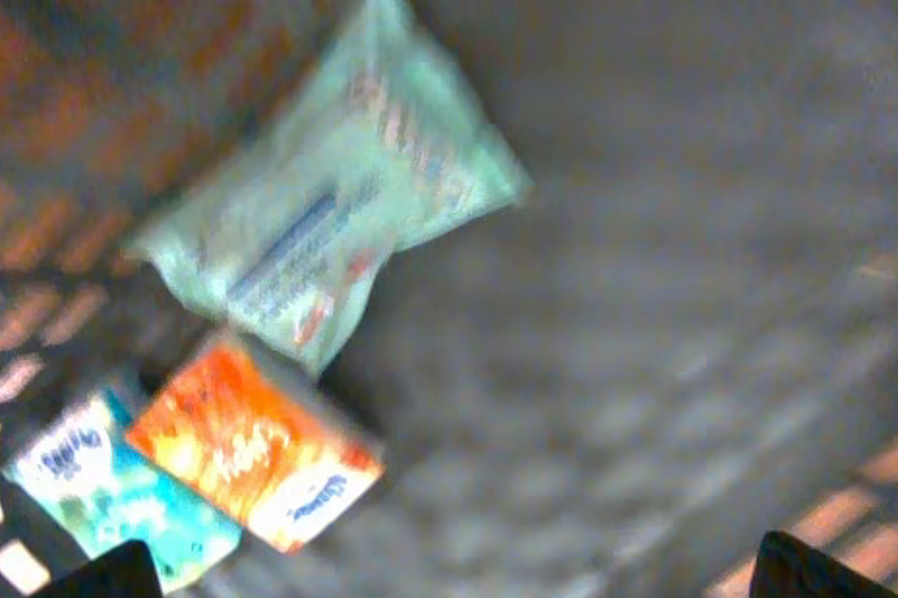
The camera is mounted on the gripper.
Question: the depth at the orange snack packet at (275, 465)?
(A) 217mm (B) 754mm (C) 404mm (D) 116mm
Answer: A

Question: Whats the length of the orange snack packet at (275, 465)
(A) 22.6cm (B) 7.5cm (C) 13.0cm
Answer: B

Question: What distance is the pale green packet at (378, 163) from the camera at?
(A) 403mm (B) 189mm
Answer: B

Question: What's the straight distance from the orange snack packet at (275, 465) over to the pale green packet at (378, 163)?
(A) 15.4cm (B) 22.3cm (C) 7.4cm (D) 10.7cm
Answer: D

